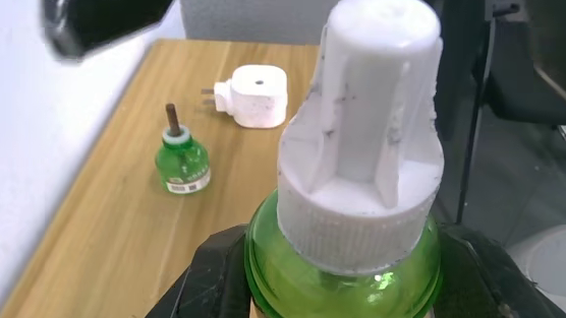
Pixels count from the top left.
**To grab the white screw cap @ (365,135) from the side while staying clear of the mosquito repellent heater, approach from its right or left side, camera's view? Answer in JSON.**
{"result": "right"}

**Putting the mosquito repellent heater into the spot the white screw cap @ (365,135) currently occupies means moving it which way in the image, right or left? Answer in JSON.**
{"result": "right"}

